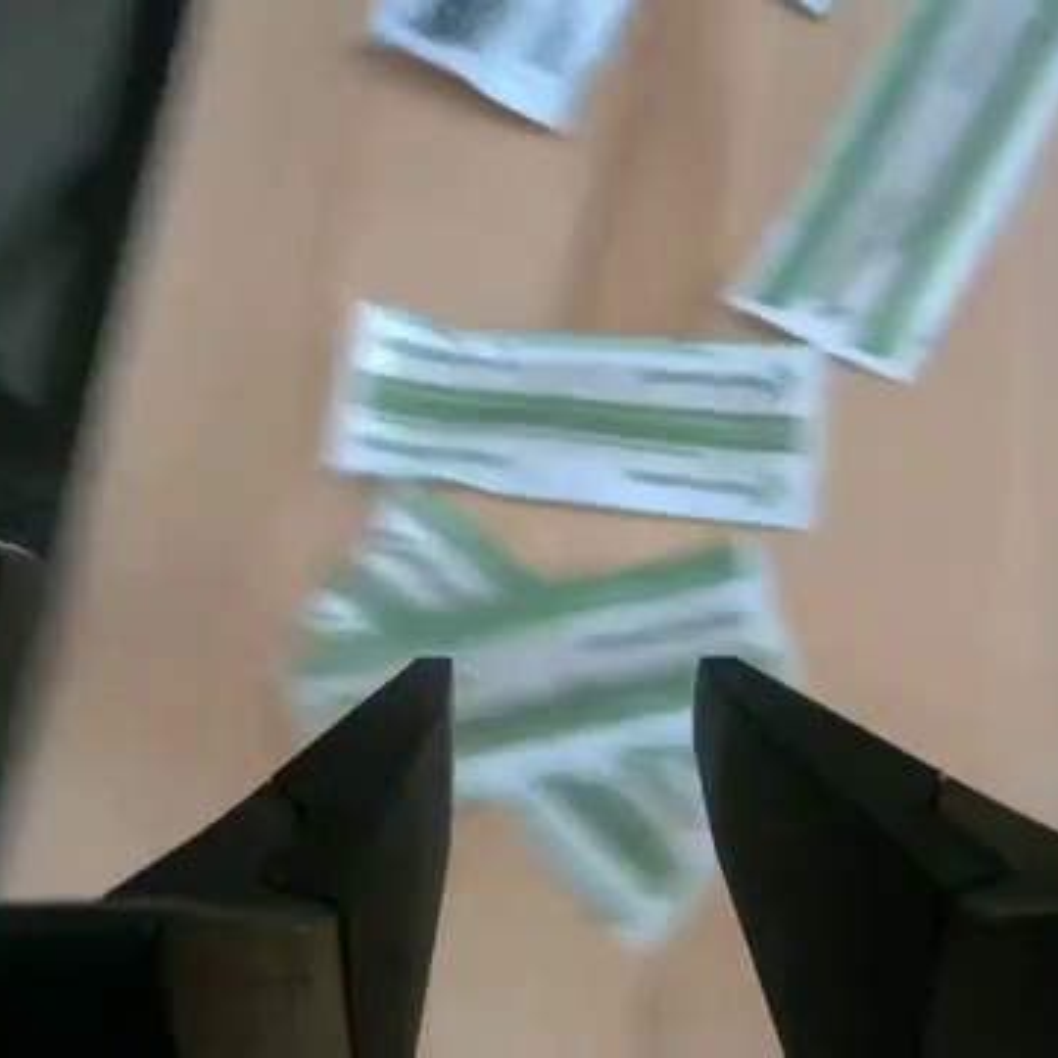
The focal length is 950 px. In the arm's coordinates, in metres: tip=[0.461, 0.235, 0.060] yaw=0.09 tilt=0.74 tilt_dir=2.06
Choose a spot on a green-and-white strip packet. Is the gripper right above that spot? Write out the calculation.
Green-and-white strip packet: at (862, 268)
Going straight down, the gripper lands at: (675, 734)
Offset right in the image ≈ 0.039 m
Offset up in the image ≈ 0.082 m
Image right, in the arm's axes = (cos(yaw), sin(yaw)) = (cos(0.09), sin(0.09)) = (0.996, 0.090)
Image up, in the arm's axes = (-sin(yaw), cos(yaw)) = (-0.090, 0.996)
Move = offset right * image right + offset up * image up = 0.039 * (0.996, 0.090) + 0.082 * (-0.090, 0.996) = (0.031, 0.085) m
Goal = tip + move = (0.461, 0.235) + (0.031, 0.085) = (0.492, 0.320) m
Distance to move = sqrt(0.031^2 + 0.085^2) = 0.090 m
Lined up (within 0.02 m)? 0.090 >= 0.02, so no
